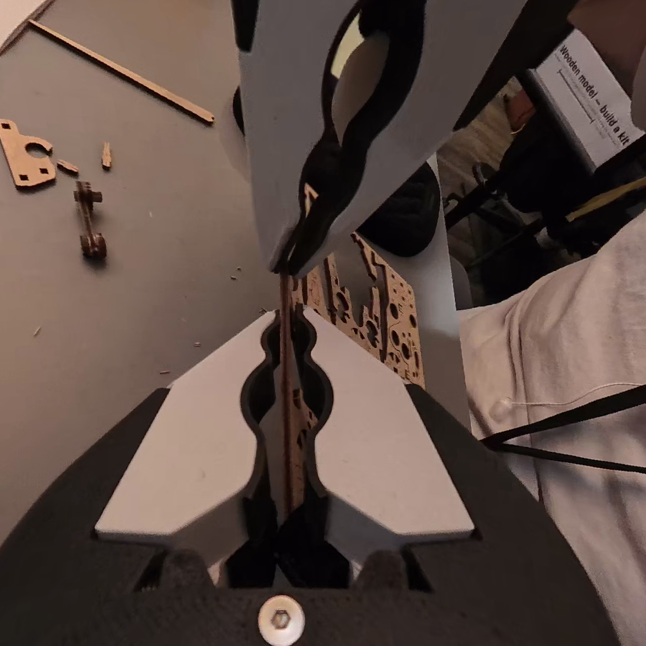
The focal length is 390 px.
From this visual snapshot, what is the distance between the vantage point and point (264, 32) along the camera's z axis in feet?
0.30

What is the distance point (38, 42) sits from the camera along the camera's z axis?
21.3cm

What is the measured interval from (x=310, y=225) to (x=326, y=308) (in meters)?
0.10

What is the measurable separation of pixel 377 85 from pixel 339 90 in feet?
0.13

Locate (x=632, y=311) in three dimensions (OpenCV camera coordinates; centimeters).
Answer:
(20.9, -0.6, 28.8)

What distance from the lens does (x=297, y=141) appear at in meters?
0.11

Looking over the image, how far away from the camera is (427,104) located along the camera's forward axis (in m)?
0.11

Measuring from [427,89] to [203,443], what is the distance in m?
0.10

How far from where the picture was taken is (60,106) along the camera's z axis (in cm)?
20.4

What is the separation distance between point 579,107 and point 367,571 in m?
0.78

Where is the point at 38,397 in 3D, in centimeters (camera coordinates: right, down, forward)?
(-11.2, 2.9, 14.3)

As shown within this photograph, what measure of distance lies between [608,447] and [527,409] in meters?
0.05

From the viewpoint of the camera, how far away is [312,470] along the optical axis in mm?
73

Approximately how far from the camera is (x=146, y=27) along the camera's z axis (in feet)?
0.88

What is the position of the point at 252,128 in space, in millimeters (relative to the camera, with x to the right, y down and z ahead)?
(-19, -50, 105)

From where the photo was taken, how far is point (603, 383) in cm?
28.2

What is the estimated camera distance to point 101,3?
25.2cm

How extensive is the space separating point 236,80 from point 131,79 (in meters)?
0.08
